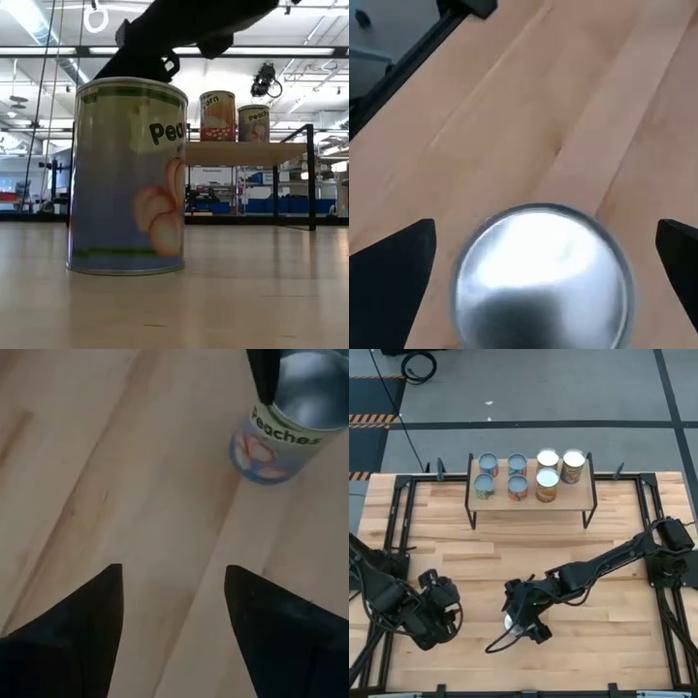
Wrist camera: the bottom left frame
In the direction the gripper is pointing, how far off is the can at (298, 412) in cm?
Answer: approx. 11.8 centimetres
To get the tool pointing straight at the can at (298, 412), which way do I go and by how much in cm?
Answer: right by 8.5 centimetres / up by 5.6 centimetres
